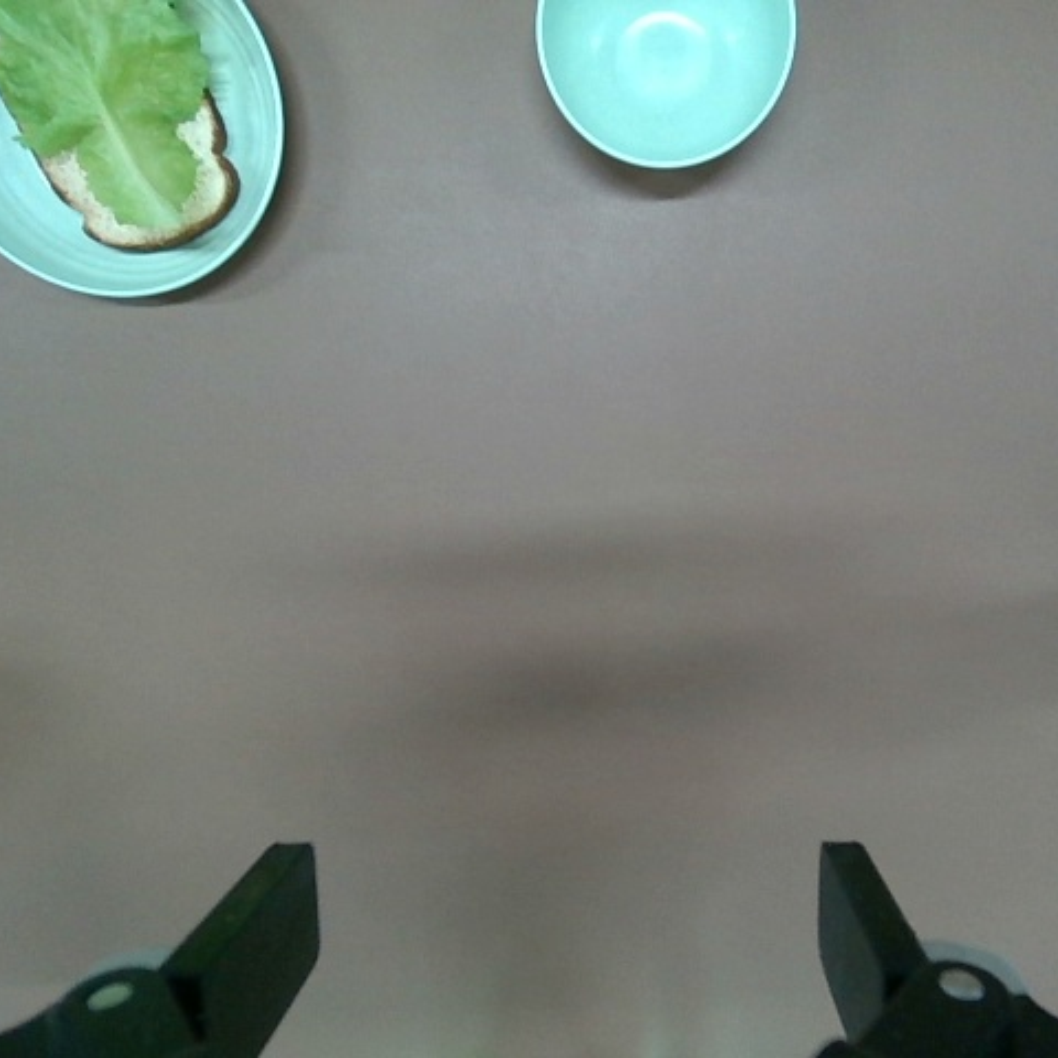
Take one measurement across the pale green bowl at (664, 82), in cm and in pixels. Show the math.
Actual span: about 12.5 cm
Edges: (547, 83), (783, 83)
Span in pixels = 783 - 547 = 236 px
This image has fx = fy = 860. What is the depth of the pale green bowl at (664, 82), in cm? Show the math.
Distance from the camera = focal length * actual span / span in pixels = 860 * 12.5 / 236 = 45.6 cm
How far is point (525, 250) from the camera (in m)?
0.508
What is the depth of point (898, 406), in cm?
53.6
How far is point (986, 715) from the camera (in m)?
0.586
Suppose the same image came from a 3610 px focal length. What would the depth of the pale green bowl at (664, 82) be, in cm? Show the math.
Distance from the camera = focal length * actual span / span in pixels = 3610 * 12.5 / 236 = 191.2 cm
